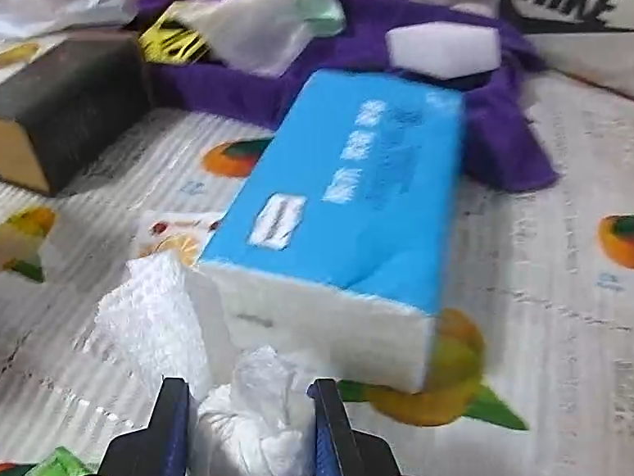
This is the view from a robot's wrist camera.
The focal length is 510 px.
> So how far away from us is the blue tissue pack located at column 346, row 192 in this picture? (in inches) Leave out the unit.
7.6
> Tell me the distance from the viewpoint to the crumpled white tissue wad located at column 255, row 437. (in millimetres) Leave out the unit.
106
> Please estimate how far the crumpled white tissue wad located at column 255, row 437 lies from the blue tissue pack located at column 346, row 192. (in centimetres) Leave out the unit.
11.4
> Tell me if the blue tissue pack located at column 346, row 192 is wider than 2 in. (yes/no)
Yes.
